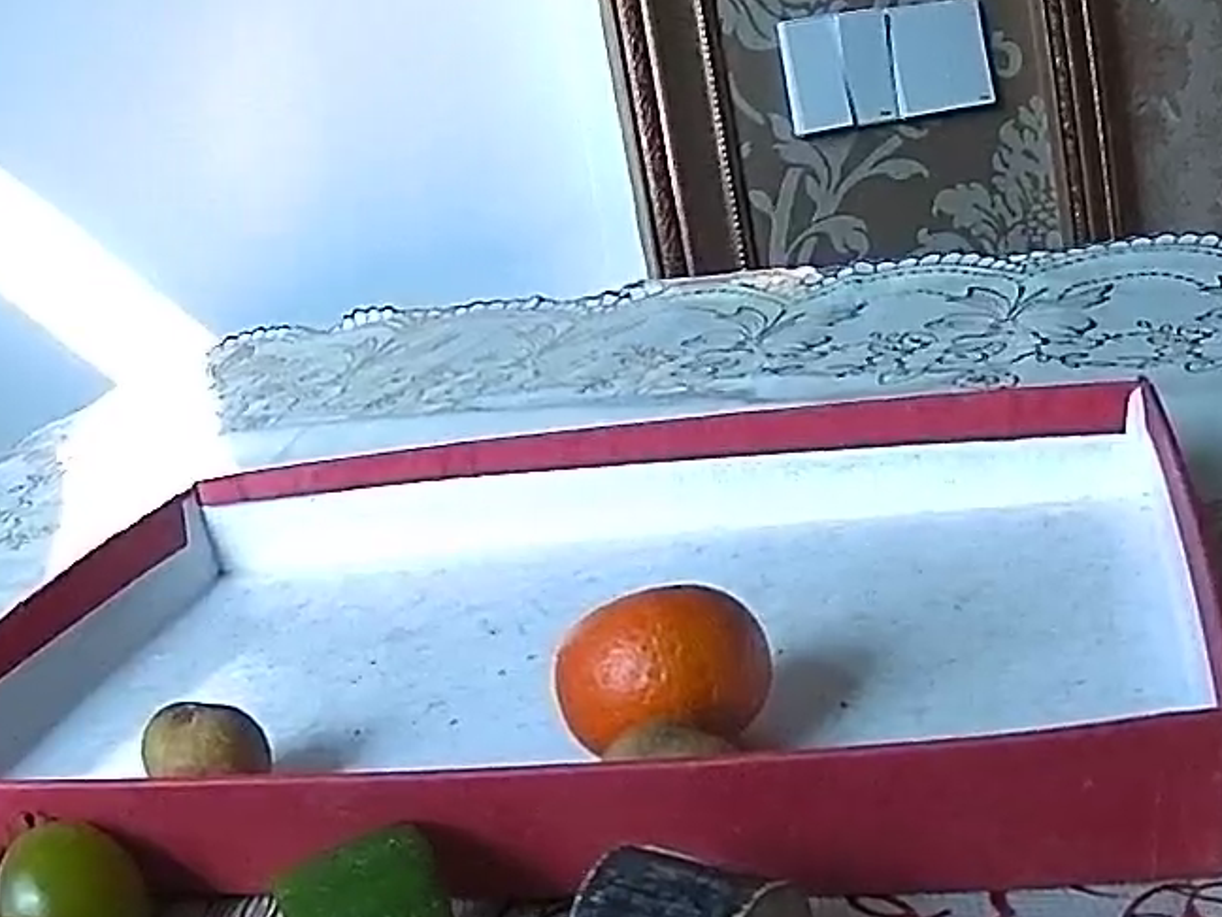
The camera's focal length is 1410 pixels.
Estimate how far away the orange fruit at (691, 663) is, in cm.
28.3
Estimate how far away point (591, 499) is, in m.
0.422
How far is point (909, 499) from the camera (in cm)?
40.3
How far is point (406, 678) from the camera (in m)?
0.363
